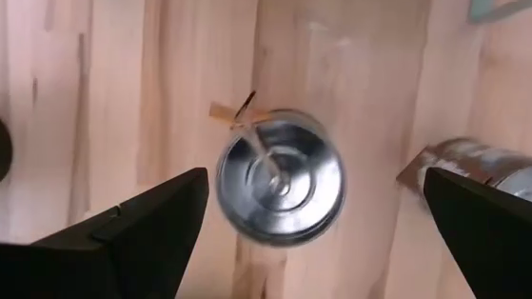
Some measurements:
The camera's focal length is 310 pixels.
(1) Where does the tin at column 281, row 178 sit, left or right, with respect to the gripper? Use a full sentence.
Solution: To reach the tin at column 281, row 178, the hand has to go left.
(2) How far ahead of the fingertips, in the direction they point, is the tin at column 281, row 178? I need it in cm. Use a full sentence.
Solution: Along the tool axis, the tin at column 281, row 178 sits beyond the tool tip by 6.4 cm.
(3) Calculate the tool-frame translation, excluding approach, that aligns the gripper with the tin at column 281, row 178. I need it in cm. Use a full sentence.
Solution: The in-plane displacement from the gripper axis to the tin at column 281, row 178 amounts to 1.7 cm left and 3.3 cm down.
